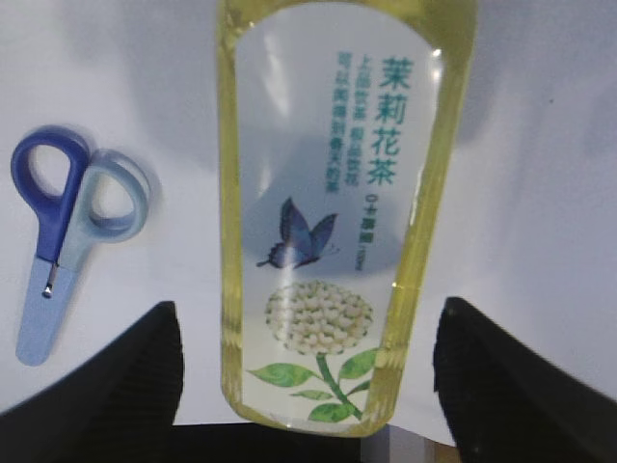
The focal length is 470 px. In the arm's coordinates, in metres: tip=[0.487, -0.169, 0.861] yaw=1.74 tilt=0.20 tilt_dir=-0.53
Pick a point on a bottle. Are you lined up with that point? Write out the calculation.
Bottle: pixel (341, 92)
Where the gripper would land: (306, 305)
Error right in the picture ≈ 0.006 m
Error up in the picture ≈ 0.056 m
Picture right, in the arm's axes = (cos(yaw), sin(yaw)) = (cos(1.74), sin(1.74)) = (-0.168, 0.986)
Picture up, in the arm's axes = (-sin(yaw), cos(yaw)) = (-0.986, -0.168)
Move = error right × picture right + error up × picture up = 0.006 × (-0.168, 0.986) + 0.056 × (-0.986, -0.168) = (-0.056, -0.003) m
Goal = tip + move = (0.487, -0.169) + (-0.056, -0.003) = (0.431, -0.172) m
Distance to move = √((-0.056)² + (-0.003)²) = 0.056 m
Lined up (within 0.02 m)? 0.056 ≥ 0.02, so no
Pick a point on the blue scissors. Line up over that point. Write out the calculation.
Blue scissors: pixel (71, 229)
Where the gripper would land: (306, 305)
Error right in the picture ≈ -0.098 m
Error up in the picture ≈ -0.020 m, ignoring height (the point only appears above the landing spot because of the viewpoint)
Picture right, in the arm's axes = (cos(yaw), sin(yaw)) = (cos(1.74), sin(1.74)) = (-0.168, 0.986)
Picture up, in the arm's axes = (-sin(yaw), cos(yaw)) = (-0.986, -0.168)
Move = error right × picture right + error up × picture up = -0.098 × (-0.168, 0.986) + (-0.020) × (-0.986, -0.168) = (0.036, -0.093) m
Goal = tip + move = (0.487, -0.169) + (0.036, -0.093) = (0.523, -0.262) m
Distance to move = √(0.036² + (-0.093)²) = 0.100 m
Lined up before the move (within 0.02 m)? 0.100 ≥ 0.02, so no
